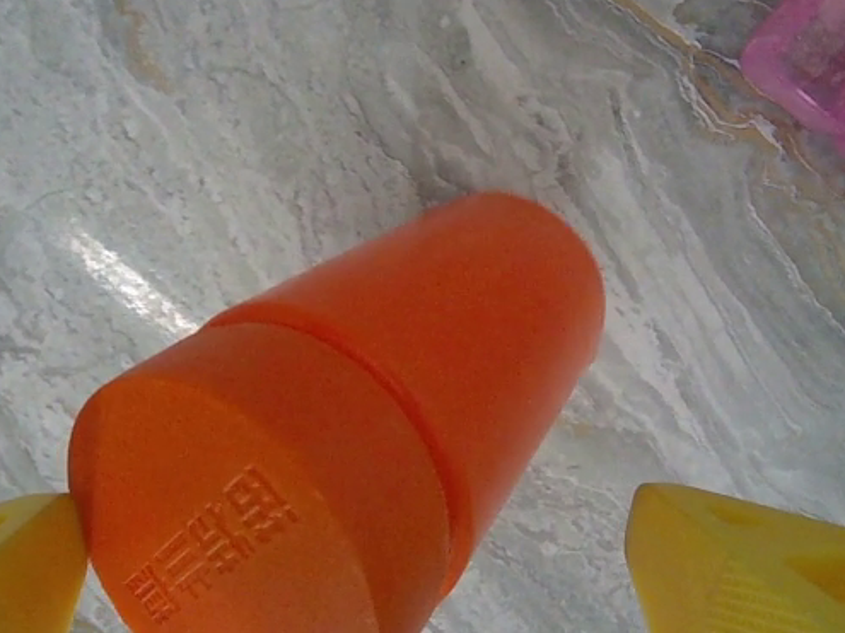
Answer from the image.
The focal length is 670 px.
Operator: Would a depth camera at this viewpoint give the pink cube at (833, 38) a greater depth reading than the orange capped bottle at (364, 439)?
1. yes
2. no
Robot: 1
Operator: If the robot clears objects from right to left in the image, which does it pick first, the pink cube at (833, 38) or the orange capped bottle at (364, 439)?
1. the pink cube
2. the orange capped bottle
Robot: 1
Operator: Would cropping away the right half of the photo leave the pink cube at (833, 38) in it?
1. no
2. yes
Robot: 1
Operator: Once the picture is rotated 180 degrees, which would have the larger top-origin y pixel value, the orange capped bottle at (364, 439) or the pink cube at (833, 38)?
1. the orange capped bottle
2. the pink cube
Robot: 2
